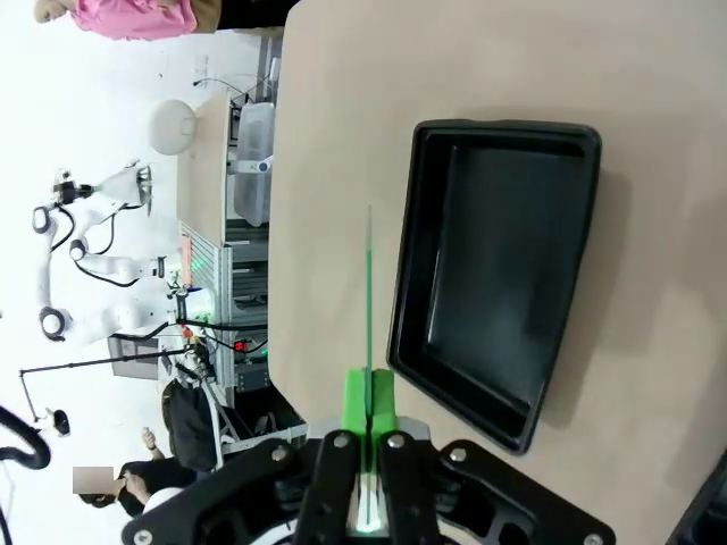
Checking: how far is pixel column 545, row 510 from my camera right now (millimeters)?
79 mm.

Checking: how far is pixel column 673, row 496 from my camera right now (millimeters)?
156 mm.

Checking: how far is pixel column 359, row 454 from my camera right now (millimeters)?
101 mm.

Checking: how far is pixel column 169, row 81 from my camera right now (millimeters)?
2507 mm.

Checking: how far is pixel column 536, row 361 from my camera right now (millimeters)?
239 mm.

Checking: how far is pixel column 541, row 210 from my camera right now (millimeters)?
230 mm.

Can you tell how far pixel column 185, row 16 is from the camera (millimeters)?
1602 mm.

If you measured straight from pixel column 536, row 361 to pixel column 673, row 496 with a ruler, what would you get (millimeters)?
126 mm.

